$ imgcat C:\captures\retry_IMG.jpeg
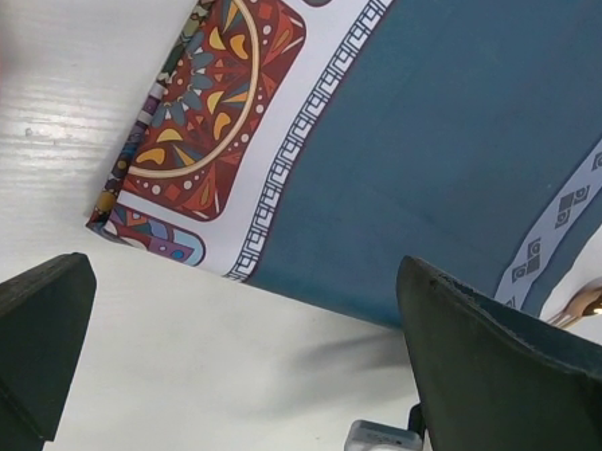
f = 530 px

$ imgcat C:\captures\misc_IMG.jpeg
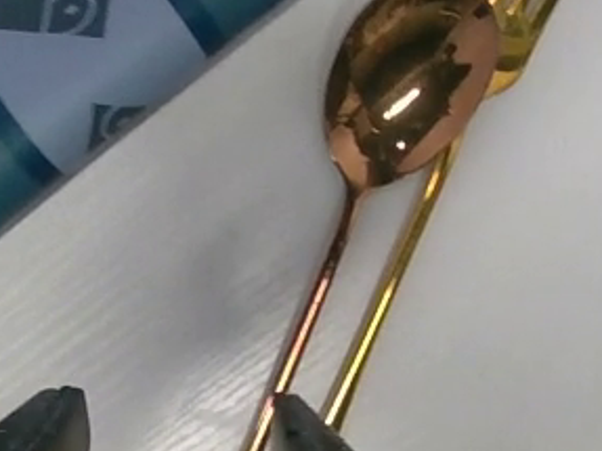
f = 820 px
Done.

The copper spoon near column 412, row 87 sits 204mm from the camera.
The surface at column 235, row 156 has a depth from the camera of 222mm.
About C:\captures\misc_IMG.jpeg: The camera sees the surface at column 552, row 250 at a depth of 240mm.
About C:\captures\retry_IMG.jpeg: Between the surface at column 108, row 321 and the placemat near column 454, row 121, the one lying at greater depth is the placemat near column 454, row 121.
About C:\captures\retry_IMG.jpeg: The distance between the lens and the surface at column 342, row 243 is 313mm.
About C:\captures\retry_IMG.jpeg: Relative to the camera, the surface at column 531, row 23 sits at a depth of 308mm.
